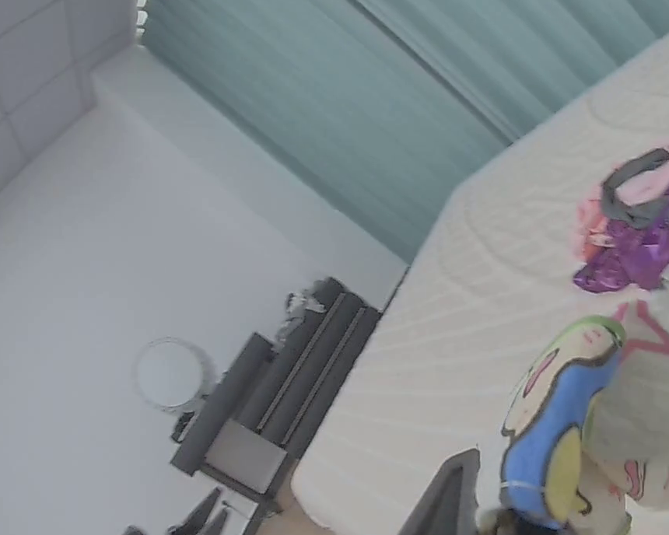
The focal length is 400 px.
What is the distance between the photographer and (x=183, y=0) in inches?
94.40

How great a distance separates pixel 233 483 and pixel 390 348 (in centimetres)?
209.5

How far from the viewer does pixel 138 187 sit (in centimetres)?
315.2

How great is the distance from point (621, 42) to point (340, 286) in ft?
7.806

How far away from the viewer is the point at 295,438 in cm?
263.0

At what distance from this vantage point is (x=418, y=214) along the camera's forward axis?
2710 millimetres

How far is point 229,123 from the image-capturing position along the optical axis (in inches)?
122.26

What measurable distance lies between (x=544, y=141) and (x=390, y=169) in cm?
140.7

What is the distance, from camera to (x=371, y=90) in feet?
6.954

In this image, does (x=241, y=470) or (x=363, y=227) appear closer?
(x=241, y=470)

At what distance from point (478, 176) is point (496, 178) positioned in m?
0.299

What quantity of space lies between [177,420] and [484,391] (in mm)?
2697

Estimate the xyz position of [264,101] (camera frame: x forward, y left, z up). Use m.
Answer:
(2.716, 0.522, 1.107)

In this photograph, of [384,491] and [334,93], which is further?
[334,93]

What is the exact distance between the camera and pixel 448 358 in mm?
832

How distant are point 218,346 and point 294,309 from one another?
0.617 metres

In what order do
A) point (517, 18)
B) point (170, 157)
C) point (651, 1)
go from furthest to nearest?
point (170, 157) > point (517, 18) > point (651, 1)

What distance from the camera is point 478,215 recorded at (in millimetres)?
1304

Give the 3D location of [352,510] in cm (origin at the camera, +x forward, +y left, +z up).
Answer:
(78.8, -1.1, -50.4)

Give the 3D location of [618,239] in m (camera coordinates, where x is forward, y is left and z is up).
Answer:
(0.475, -0.398, 0.039)

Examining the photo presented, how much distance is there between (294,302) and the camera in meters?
3.156

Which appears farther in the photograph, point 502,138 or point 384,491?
point 502,138

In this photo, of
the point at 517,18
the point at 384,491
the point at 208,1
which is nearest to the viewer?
the point at 384,491
